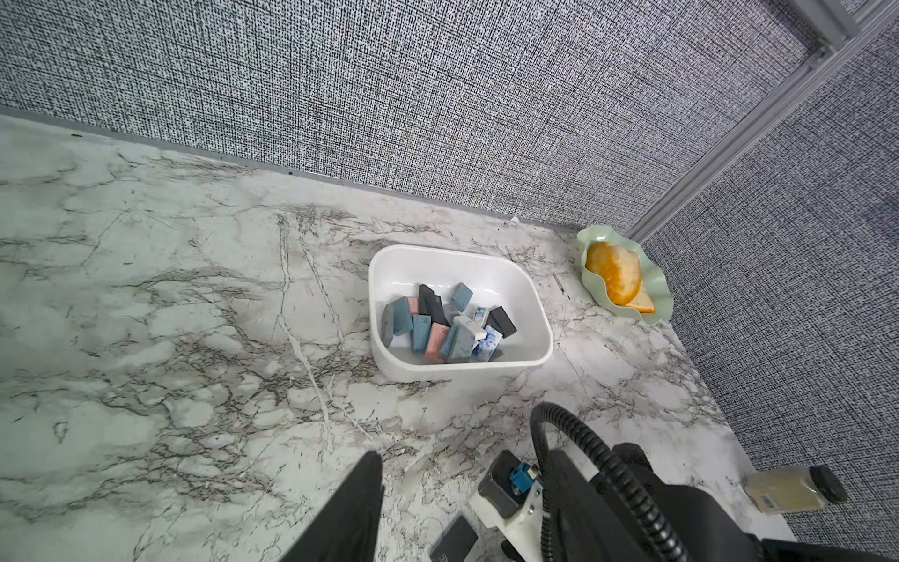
At what distance from the camera does the black eraser @ <460, 531> appear? (Unit: centimeters) A rough figure will do. Number only.
Answer: 31
Is the white storage box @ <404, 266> positioned to the left or right of the gripper in this frame?
Answer: left
What's the left-right and up-down distance between where the gripper is pointing and the black eraser @ <460, 531>? (Unit: centimeters) A rough figure will do.
Answer: right 0, down 25
